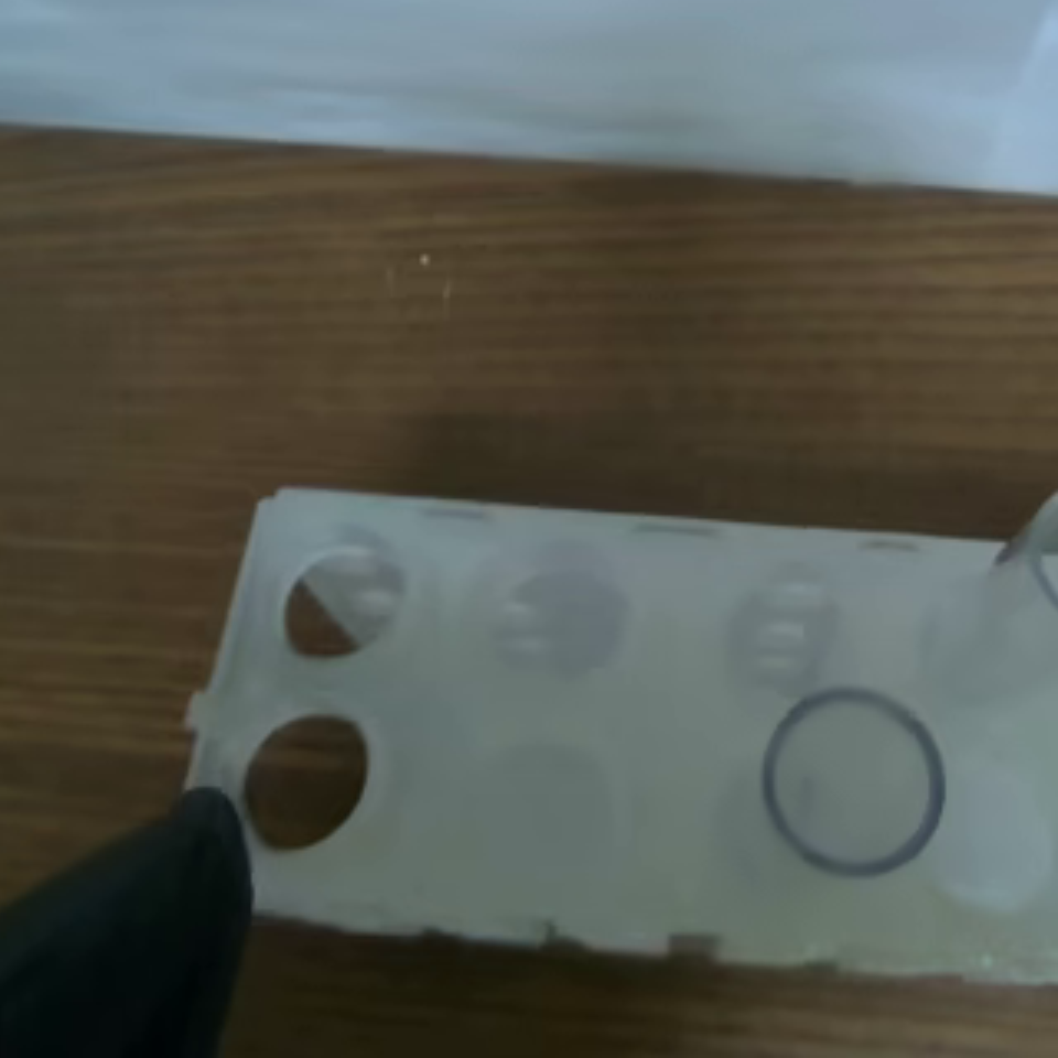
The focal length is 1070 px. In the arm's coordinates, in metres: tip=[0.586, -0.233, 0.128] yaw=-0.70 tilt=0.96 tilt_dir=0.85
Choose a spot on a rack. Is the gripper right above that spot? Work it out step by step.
Rack: at (639, 732)
Spot straight below the gripper: (675, 910)
Offset right in the picture ≈ -0.006 m
Offset up in the picture ≈ 0.021 m
Picture right, in the arm's axes = (cos(yaw), sin(yaw)) = (cos(-0.70), sin(-0.70)) = (0.765, -0.644)
Picture up, in the arm's axes = (-sin(yaw), cos(yaw)) = (0.644, 0.765)
Move = offset right × picture right + offset up × picture up = -0.006 × (0.765, -0.644) + 0.021 × (0.644, 0.765) = (0.009, 0.020) m
Goal = tip + move = (0.586, -0.233) + (0.009, 0.020) = (0.595, -0.213) m
Distance to move = √(0.009² + 0.020²) = 0.022 m
Lined up (within 0.02 m)? 0.022 ≥ 0.02, so no
